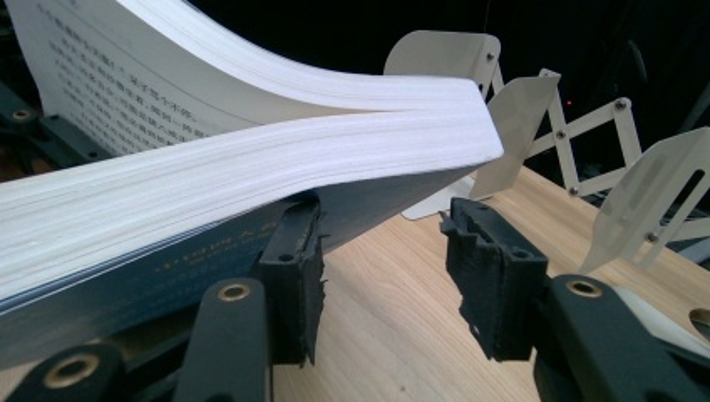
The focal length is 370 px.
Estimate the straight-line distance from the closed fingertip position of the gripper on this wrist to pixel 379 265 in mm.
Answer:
229

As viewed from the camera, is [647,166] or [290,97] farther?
[647,166]

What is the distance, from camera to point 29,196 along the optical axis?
7.1 centimetres

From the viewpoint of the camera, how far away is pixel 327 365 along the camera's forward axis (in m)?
0.25

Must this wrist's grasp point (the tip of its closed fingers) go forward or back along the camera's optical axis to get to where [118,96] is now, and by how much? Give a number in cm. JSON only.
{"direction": "forward", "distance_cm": 2.3}

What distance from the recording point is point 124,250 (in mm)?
77

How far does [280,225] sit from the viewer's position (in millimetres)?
83

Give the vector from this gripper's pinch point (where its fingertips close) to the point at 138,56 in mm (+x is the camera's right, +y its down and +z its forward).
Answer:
(-81, -55, 9)

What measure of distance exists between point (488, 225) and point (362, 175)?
0.110ft

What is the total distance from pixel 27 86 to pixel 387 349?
0.26m

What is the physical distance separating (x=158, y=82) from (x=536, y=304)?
131mm

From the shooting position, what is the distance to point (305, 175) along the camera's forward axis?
0.09 meters

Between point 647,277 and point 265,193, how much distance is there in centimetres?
42.3

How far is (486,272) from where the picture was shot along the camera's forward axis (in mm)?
82

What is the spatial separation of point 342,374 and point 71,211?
21.4 cm

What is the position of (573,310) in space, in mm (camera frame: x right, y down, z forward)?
(36, 18, 60)

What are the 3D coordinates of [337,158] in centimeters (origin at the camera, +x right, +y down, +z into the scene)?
(-0.4, -1.1, 9.6)

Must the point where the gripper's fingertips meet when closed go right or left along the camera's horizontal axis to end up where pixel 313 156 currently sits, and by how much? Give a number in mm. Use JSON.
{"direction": "left", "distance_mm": 19}

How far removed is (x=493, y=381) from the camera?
0.833 feet

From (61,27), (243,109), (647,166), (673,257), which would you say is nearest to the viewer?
(243,109)

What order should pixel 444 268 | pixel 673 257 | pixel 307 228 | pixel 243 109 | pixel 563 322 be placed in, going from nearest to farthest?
pixel 563 322
pixel 307 228
pixel 243 109
pixel 444 268
pixel 673 257

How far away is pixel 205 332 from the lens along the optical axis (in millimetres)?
55

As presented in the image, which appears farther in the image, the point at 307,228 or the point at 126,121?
the point at 126,121

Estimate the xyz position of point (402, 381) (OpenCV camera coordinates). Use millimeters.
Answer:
(33, 123, 247)

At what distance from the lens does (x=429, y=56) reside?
398 mm

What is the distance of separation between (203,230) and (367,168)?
44 mm

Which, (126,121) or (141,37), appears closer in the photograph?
(141,37)
